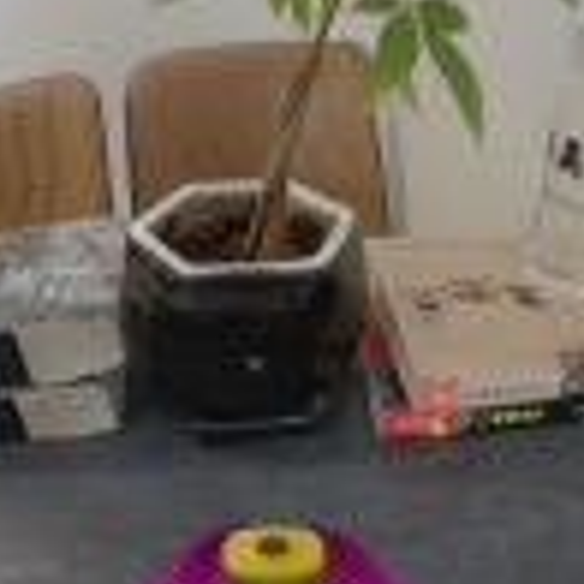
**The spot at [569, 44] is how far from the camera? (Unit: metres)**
The camera is 0.416 m from the spot at [569, 44].

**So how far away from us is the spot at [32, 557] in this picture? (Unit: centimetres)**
Roughly 22.7 cm.

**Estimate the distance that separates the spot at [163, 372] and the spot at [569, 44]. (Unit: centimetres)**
Around 47.0 cm.

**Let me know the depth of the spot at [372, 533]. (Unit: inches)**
The depth is 9.7 in.

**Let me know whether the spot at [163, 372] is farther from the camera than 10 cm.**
yes

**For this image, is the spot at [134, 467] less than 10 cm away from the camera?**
no

